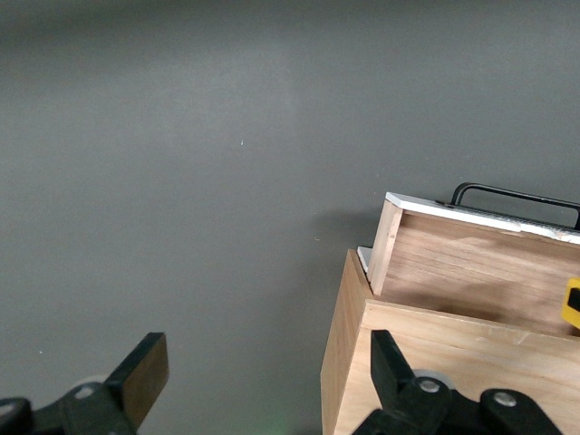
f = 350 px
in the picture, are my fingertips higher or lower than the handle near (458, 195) lower
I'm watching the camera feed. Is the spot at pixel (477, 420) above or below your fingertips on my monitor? below
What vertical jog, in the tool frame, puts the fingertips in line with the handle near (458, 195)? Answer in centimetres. up: 7.0 centimetres
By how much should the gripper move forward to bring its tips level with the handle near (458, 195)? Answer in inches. 13.5 inches
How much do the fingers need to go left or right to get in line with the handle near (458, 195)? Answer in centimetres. right: 24.6 centimetres
